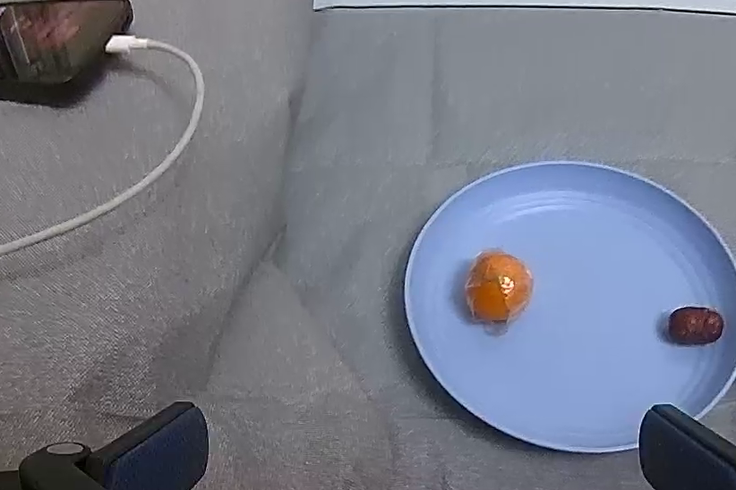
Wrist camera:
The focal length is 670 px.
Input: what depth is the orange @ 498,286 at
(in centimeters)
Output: 36.4 centimeters.
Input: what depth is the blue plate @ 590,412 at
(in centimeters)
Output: 34.4 centimeters.
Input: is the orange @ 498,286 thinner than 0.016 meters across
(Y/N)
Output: N.
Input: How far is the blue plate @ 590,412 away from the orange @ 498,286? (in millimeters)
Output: 85 millimeters.
